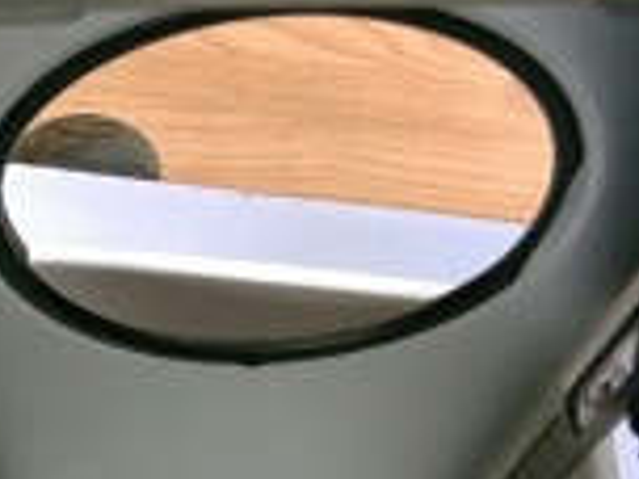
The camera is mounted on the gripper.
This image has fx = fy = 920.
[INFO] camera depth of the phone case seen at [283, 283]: 12.3 cm
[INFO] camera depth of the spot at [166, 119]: 28.4 cm
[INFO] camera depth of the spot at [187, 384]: 8.6 cm
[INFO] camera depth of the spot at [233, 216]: 25.2 cm
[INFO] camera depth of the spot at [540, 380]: 9.1 cm
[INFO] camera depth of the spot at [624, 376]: 8.8 cm
